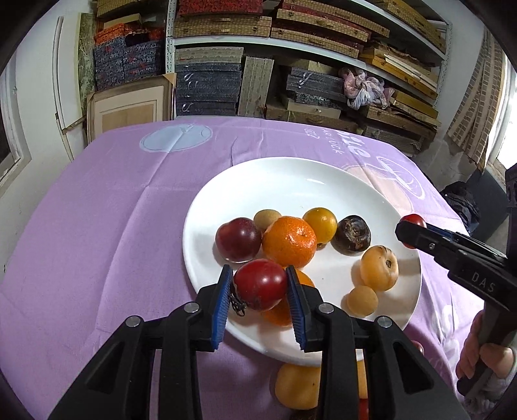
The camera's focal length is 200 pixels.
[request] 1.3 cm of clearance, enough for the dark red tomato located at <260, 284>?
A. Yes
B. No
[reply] B. No
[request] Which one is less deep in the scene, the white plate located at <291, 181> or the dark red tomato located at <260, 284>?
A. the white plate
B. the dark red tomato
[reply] B. the dark red tomato
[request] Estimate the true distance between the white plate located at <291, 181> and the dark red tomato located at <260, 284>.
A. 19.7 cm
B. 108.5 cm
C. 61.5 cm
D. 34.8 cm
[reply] A. 19.7 cm
